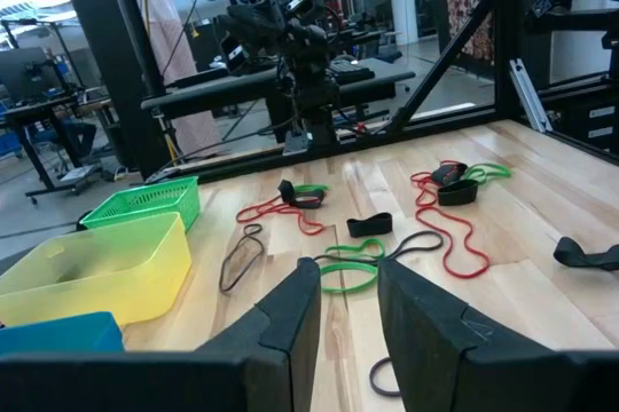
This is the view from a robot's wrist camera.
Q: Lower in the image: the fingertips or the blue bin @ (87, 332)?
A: the blue bin @ (87, 332)
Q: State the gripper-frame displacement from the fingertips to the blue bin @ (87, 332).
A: left 19.6 centimeters; down 14.1 centimeters; forward 15.0 centimeters
